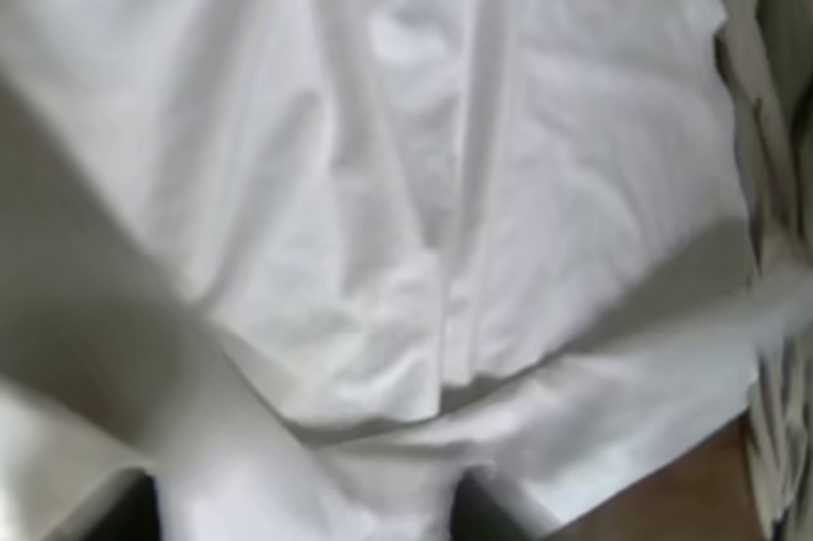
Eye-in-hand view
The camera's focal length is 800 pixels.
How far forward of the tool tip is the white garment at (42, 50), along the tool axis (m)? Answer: Roughly 0.143 m.
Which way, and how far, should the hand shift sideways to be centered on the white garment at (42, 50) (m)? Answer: Looks like 0.071 m to the left.
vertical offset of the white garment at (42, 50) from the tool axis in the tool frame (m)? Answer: Move the gripper 0.020 m up.
